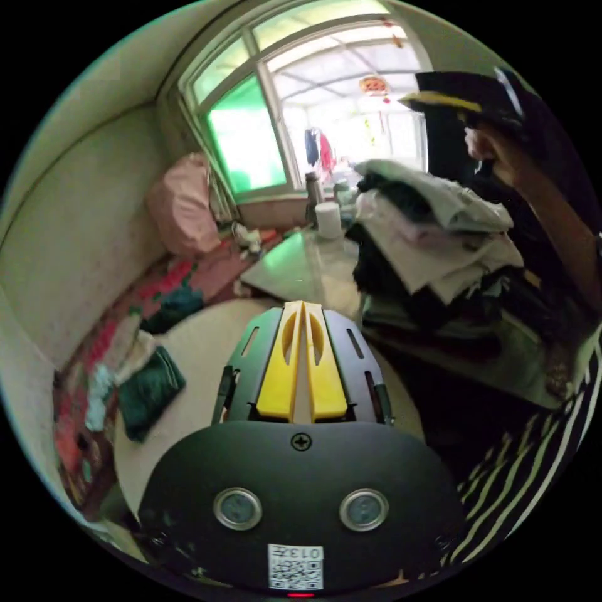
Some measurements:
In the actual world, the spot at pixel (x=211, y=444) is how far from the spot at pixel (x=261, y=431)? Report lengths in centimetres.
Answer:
Close to 1.8 cm.
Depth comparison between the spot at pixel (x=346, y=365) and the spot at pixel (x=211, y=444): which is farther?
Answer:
The spot at pixel (x=346, y=365) is the farther one.
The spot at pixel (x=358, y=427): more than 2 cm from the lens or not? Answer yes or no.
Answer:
yes
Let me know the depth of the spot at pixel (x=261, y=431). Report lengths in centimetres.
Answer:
4.8 cm or so.
